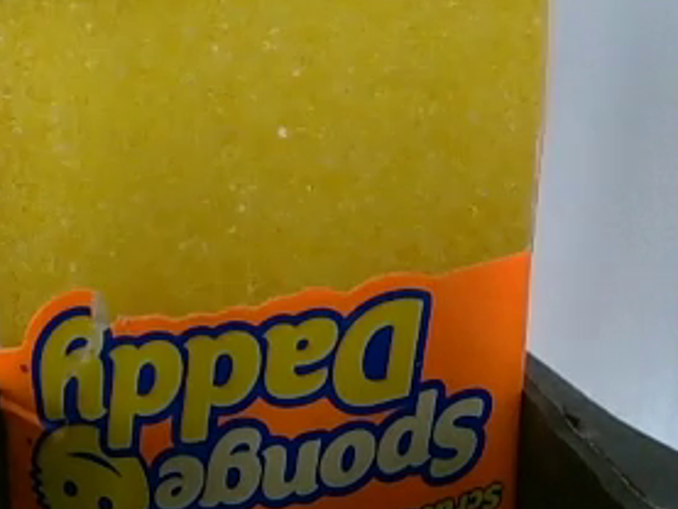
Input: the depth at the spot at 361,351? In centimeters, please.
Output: 10.9cm.
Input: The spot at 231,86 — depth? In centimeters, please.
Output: 10.2cm.
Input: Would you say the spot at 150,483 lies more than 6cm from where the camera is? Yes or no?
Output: Yes.
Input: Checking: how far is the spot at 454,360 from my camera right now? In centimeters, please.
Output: 11.1cm.
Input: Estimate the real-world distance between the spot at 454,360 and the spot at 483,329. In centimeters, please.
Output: 0.5cm.
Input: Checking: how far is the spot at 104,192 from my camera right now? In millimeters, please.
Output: 103mm.
